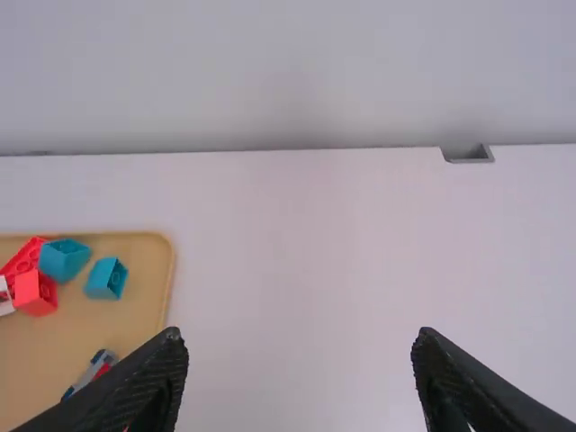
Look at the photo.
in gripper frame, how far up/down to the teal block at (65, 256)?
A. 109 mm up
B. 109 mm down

B

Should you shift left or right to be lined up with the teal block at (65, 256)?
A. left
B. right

A

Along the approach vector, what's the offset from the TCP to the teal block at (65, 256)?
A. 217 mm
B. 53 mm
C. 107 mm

A

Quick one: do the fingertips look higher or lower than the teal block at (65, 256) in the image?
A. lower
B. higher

A

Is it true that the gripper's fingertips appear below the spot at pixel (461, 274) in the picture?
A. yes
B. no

A

